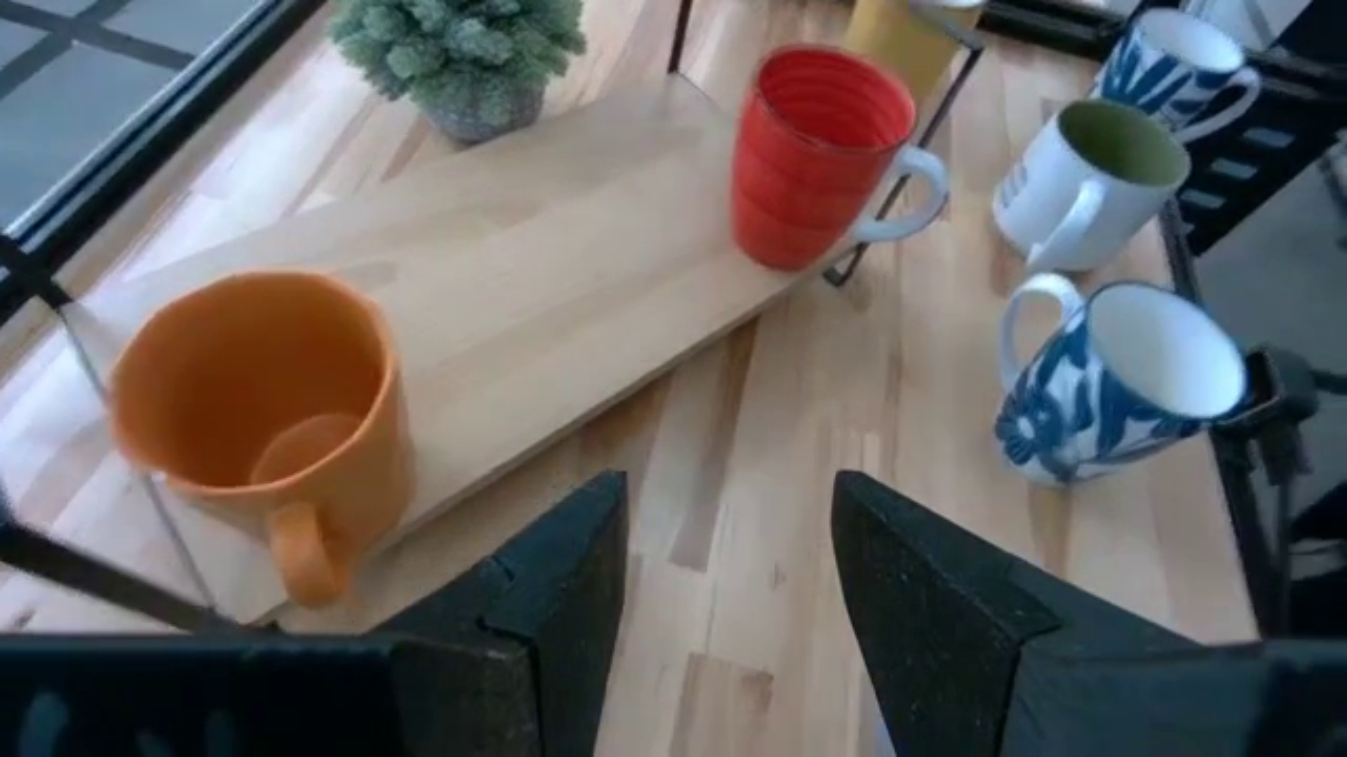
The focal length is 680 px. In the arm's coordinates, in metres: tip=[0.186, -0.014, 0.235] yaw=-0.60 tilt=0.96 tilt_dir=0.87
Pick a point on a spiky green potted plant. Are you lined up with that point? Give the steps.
Spiky green potted plant: at (466, 53)
Where the gripper would land if lowered straight down: (622, 725)
Error right in the picture ≈ -0.118 m
Error up in the picture ≈ 0.343 m
Picture right, in the arm's axes = (cos(yaw), sin(yaw)) = (cos(-0.60), sin(-0.60)) = (0.825, -0.565)
Picture up, in the arm's axes = (-sin(yaw), cos(yaw)) = (0.565, 0.825)
Move = error right * picture right + error up * picture up = -0.118 * (0.825, -0.565) + 0.343 * (0.565, 0.825) = (0.096, 0.350) m
Target = tip + move = (0.186, -0.014) + (0.096, 0.350) = (0.282, 0.336) m
Distance to move = sqrt(0.096^2 + 0.350^2) = 0.363 m
Lined up (within 0.02 m)? 0.363 >= 0.02, so no
